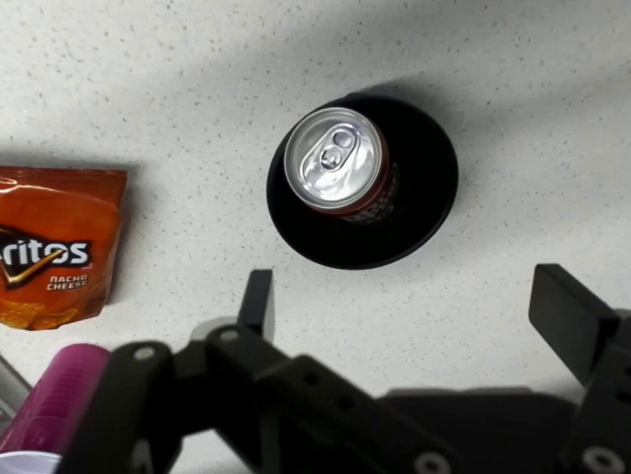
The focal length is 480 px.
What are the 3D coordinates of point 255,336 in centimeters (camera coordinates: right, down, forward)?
(-1.5, 2.4, 11.7)

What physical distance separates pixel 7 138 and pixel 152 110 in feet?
0.331

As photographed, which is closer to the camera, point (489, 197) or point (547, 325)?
point (547, 325)

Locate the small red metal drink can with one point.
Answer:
[334,157]

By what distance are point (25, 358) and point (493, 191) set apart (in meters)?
0.433

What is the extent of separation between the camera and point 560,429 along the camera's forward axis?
0.287 feet

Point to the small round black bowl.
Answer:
[328,243]

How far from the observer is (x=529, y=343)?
19.18 inches

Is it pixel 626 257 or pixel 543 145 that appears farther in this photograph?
pixel 626 257

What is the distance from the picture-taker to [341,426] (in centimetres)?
8.1

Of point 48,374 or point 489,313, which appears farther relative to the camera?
point 489,313

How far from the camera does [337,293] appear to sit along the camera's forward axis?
425 mm

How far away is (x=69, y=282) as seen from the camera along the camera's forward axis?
1.099 ft

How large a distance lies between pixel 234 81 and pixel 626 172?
30.8 cm

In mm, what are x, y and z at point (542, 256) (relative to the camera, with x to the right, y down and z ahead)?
(198, 17, 422)

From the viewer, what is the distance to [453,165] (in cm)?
29.8

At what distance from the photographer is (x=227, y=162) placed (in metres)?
0.344

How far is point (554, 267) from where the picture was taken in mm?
154

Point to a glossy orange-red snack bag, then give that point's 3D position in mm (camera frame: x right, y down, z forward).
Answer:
[19,243], at (-191, 4, 310)

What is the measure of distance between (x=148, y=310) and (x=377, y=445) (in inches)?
14.79
